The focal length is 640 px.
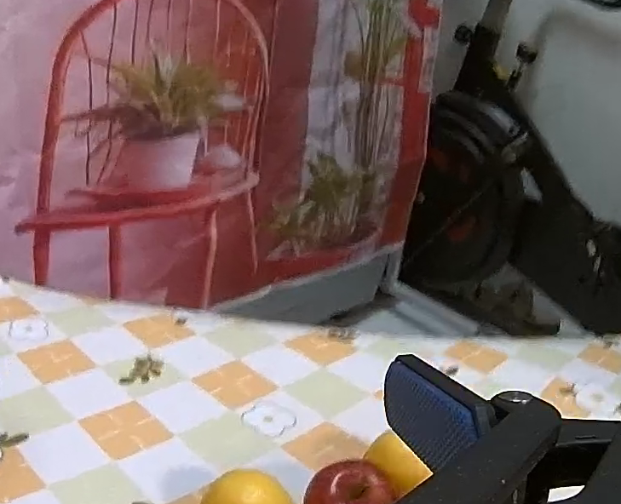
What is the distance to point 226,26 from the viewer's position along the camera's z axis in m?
0.973

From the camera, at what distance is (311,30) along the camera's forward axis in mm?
1109

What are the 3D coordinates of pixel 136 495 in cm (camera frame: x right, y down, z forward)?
(-11.4, 17.1, 40.7)

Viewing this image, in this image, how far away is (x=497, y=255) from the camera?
152.4cm

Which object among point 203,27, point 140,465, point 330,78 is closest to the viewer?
point 140,465

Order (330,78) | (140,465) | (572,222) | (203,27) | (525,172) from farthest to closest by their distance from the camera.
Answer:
(525,172) → (572,222) → (330,78) → (203,27) → (140,465)

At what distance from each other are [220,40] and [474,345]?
62.7cm

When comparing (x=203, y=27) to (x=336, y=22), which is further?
(x=336, y=22)

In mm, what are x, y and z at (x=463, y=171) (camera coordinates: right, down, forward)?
(374, -188, 1507)

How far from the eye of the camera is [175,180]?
1.018m

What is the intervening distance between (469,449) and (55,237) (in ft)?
2.988

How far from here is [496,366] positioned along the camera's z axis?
2.016ft

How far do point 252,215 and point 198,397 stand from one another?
2.238ft

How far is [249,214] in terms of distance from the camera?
1.170 meters

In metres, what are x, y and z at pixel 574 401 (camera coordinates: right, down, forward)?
(0.259, 0.144, 0.567)

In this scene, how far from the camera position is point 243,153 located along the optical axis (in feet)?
3.629

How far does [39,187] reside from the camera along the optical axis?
2.783ft

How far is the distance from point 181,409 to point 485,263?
1.182m

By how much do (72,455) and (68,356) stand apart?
13.1 centimetres

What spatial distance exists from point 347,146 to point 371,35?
23.4cm

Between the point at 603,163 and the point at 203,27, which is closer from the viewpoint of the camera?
the point at 203,27

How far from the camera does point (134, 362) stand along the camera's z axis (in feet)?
1.798

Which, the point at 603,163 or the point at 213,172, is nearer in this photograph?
the point at 213,172
